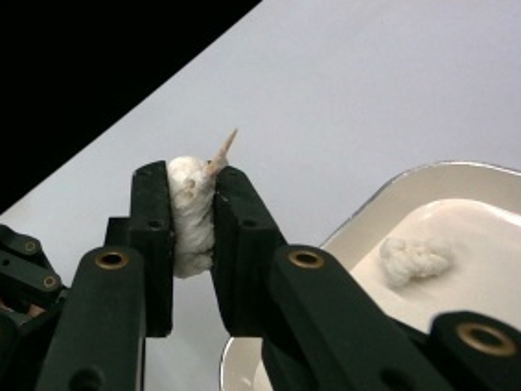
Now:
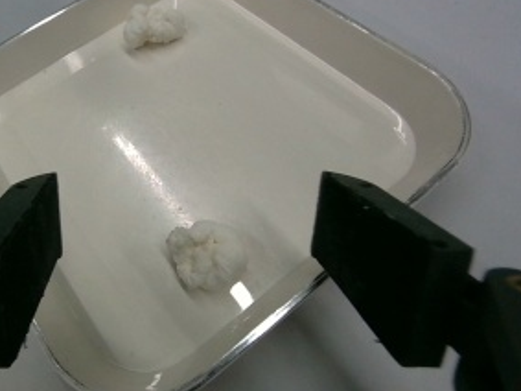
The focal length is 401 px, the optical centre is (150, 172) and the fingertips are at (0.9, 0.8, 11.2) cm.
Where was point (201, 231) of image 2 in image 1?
out of view
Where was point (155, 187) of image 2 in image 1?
out of view
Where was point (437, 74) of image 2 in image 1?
out of view
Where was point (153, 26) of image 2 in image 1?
[420, 263]
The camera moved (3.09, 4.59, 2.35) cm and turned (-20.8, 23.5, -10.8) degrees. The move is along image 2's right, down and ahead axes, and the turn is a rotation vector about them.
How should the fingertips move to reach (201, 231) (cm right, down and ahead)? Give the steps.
Same point in image 1: out of view, so can't triangulate
Depth by eye ~ 12.0 cm
Right of the camera = (x - centre x) * depth / focal length = (201 - 150) * 12.0 / 401 = 1.5 cm
Down from the camera = (y - centre y) * depth / focal length = (231 - 172) * 12.0 / 401 = 1.8 cm
Offset = (right, down, depth) - fingertips = (1.5, 1.8, 12.0) - (0.9, 0.8, 11.2) = (0.6, 1.0, 0.8) cm
Would the fingertips close on that exact spot? maybe
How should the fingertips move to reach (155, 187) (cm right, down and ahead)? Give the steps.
Same point in image 1: out of view, so can't triangulate
Depth by eye ~ 14.2 cm
Right of the camera = (x - centre x) * depth / focal length = (155 - 150) * 14.2 / 401 = 0.2 cm
Down from the camera = (y - centre y) * depth / focal length = (187 - 172) * 14.2 / 401 = 0.5 cm
Offset = (right, down, depth) - fingertips = (0.2, 0.5, 14.2) - (0.9, 0.8, 11.2) = (-0.7, -0.3, 3.0) cm
Would the fingertips close on that exact spot? no
